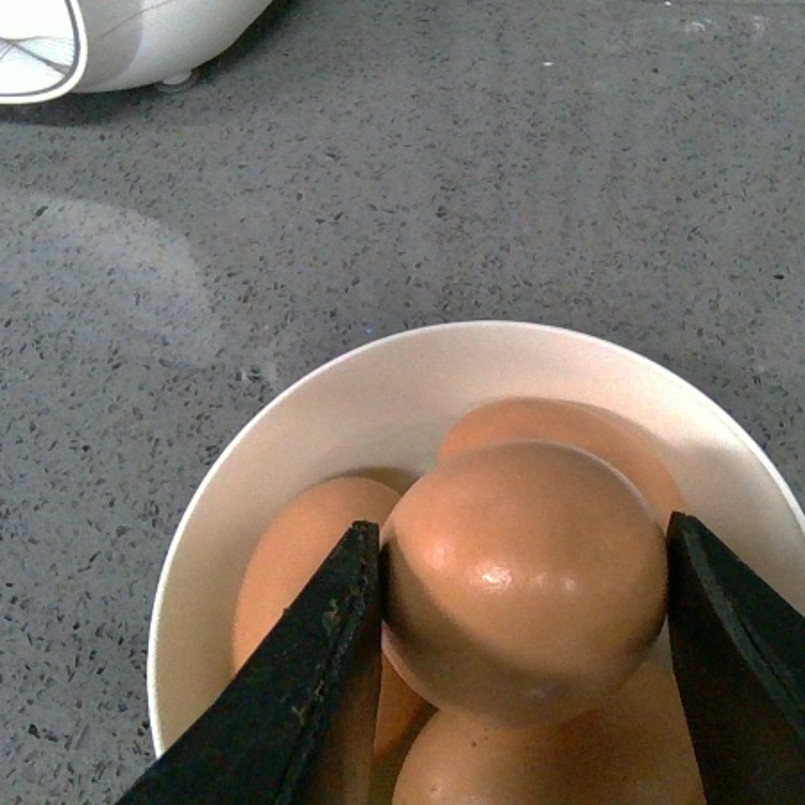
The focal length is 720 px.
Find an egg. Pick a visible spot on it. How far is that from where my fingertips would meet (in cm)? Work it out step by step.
Where the fingertips would meet: at (504, 544), depth ≈ 10.0 cm
Egg: at (525, 553), depth ≈ 8.7 cm
Forward = object depth - fingertip depth = 8.7 - 10.0 = -1.3 cm
Right of the fingertips ≈ 0.1 cm
Down from the fingertips ≈ -0.2 cm
Total distance = sqrt(forward^2 + right^2 + down^2) = sqrt((-1.3)^2 + 0.1^2 + (-0.2)^2) = 1.3 cm
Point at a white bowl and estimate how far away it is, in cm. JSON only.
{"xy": [378, 406], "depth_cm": 15.4}
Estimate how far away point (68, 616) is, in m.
0.174
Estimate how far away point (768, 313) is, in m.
0.208
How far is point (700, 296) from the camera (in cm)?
21.4
